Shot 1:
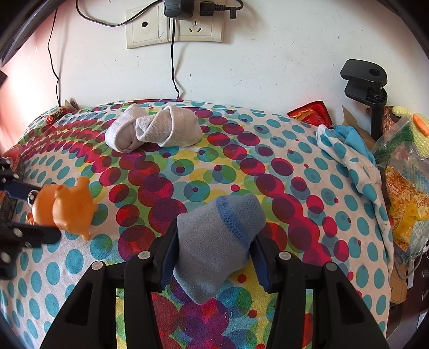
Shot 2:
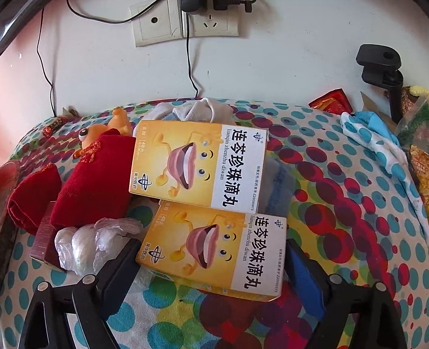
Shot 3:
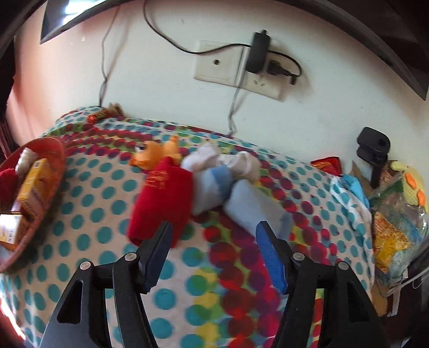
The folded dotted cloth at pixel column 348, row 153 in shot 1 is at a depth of 161mm.
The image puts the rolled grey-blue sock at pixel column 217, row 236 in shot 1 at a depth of 83mm.
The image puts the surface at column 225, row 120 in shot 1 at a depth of 233mm.
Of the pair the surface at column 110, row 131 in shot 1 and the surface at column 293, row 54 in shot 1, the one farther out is the surface at column 293, row 54 in shot 1.
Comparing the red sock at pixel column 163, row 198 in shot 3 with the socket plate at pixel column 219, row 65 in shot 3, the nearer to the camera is the red sock.
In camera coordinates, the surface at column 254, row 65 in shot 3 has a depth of 195mm.
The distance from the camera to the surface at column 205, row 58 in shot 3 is 240mm.
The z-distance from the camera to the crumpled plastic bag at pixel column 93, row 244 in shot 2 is 89mm.
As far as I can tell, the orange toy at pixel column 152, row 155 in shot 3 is 221mm from the camera.
